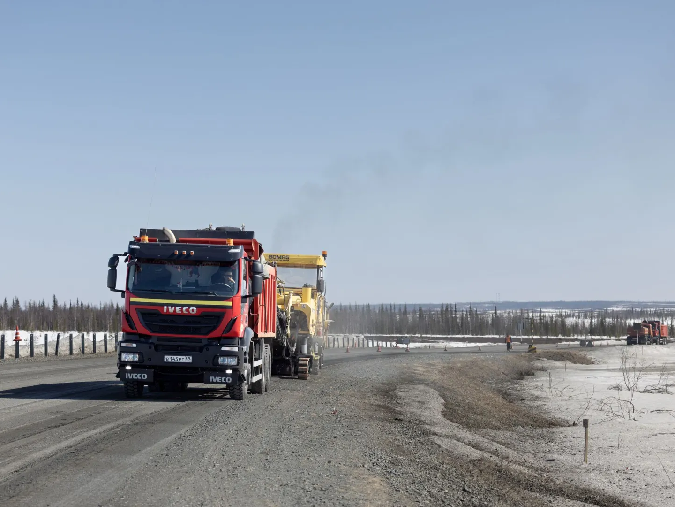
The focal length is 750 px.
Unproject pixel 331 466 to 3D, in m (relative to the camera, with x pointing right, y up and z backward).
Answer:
(-0.08, -2.89, -10.20)

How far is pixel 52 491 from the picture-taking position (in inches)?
307

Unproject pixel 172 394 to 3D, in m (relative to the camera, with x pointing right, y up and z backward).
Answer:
(-4.27, -3.64, -19.40)

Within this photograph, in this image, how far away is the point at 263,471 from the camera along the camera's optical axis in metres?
9.58

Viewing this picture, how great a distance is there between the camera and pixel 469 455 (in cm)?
1270

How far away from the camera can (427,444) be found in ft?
43.9

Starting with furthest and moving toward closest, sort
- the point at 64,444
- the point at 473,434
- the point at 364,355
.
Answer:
the point at 364,355, the point at 473,434, the point at 64,444

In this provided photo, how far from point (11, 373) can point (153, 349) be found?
11517mm

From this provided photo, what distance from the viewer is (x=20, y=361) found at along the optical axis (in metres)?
33.5

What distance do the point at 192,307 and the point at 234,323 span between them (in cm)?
100

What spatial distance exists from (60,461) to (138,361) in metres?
7.34

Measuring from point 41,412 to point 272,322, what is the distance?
333 inches

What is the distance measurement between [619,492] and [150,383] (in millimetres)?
10596

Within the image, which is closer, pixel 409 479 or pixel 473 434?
pixel 409 479

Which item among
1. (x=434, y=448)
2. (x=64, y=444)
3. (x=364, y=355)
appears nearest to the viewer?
(x=64, y=444)

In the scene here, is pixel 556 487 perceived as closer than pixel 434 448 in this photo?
Yes

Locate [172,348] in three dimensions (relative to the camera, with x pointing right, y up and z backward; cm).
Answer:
(-370, -213, -1682)

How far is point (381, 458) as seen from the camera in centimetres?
1127

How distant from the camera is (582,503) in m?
10.0

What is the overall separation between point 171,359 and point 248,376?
2.15 metres

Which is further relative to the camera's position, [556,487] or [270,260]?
[270,260]

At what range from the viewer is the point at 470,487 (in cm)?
984

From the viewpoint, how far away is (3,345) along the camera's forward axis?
3337 centimetres
